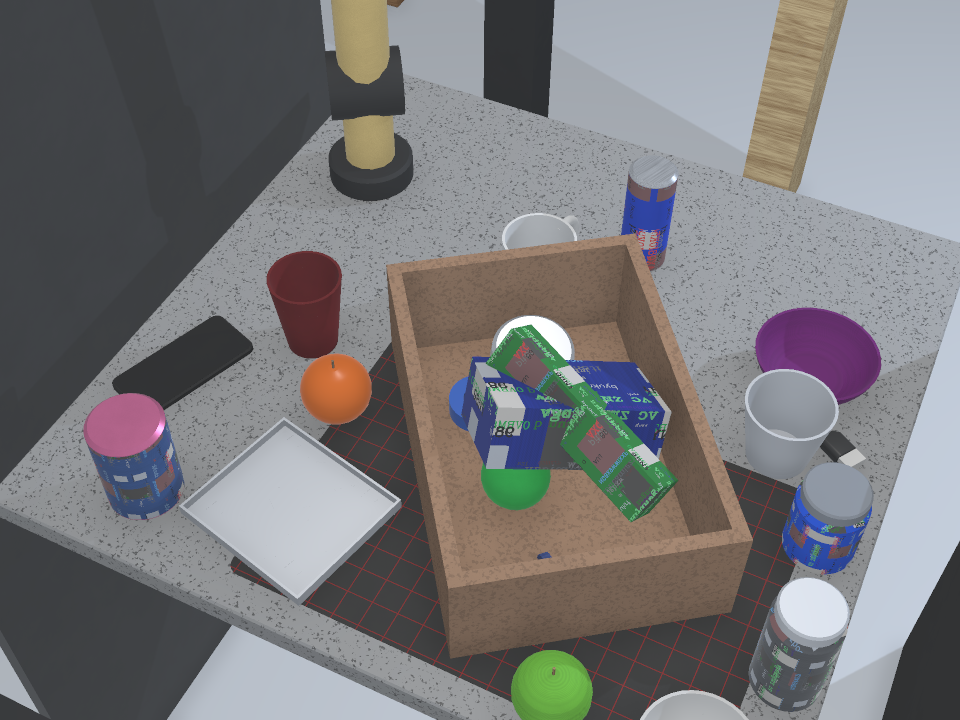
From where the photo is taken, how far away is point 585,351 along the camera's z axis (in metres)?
1.353

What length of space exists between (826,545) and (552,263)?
391mm

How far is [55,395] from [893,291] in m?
0.953

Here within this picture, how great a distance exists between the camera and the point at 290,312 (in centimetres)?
128.3

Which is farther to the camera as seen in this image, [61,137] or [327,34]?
[327,34]

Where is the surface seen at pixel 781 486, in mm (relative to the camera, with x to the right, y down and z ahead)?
(297, 125, 1242)

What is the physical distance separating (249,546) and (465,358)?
31.1 cm

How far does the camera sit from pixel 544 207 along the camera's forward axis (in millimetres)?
1507

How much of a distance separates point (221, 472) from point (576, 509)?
34.9cm

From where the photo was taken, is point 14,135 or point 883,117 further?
point 883,117

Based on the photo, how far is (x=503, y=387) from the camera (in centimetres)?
114.9

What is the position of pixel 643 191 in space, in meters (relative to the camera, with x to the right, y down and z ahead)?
(0.174, -0.180, 1.343)

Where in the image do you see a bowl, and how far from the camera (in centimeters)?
[821,350], 135.1 centimeters

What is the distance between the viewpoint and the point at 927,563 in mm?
2192

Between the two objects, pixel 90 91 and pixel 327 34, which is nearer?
pixel 90 91

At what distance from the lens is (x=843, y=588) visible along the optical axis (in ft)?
3.829

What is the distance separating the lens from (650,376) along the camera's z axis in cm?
126.7

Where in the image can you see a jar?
(828,518)

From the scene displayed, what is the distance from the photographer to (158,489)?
1.184 meters
